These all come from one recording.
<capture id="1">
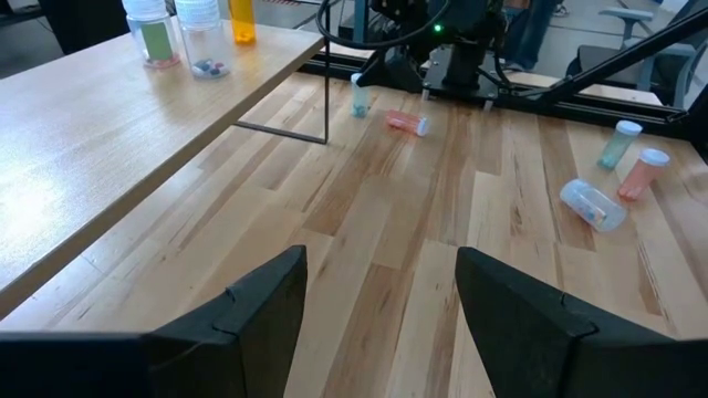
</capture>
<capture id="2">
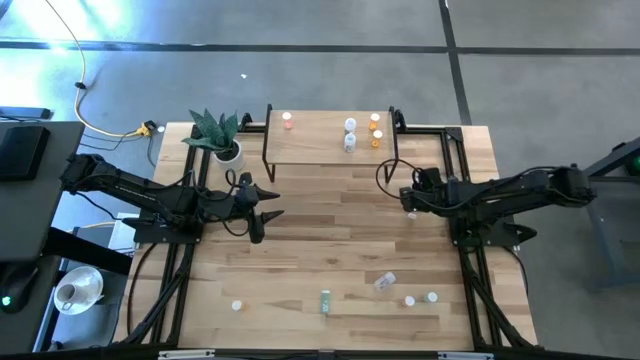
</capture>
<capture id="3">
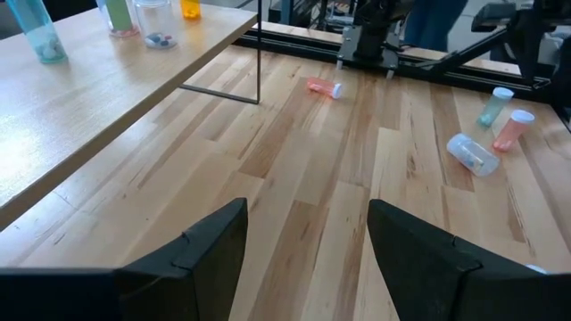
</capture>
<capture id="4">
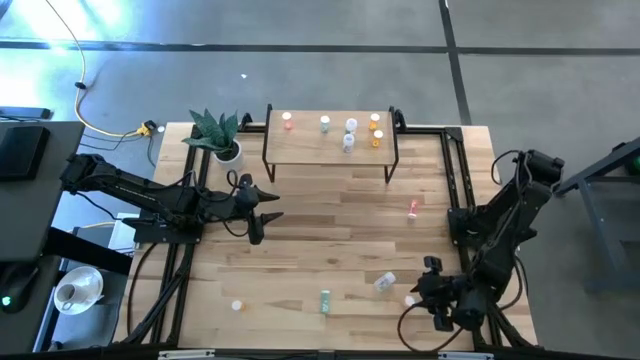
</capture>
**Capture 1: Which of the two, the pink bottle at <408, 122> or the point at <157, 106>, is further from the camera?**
the pink bottle at <408, 122>

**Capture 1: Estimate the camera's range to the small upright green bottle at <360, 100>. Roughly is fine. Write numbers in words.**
five hundred forty-eight millimetres

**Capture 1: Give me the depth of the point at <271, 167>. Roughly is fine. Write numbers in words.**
four hundred fifty-three millimetres

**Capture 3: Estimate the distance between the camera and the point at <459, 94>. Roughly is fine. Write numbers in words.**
five hundred sixty-two millimetres

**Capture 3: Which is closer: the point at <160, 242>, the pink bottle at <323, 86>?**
the point at <160, 242>

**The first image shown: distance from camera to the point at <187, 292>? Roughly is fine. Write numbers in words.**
three hundred fourteen millimetres

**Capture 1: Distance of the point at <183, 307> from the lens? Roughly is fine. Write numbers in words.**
three hundred three millimetres

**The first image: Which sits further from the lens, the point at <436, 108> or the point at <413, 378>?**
the point at <436, 108>

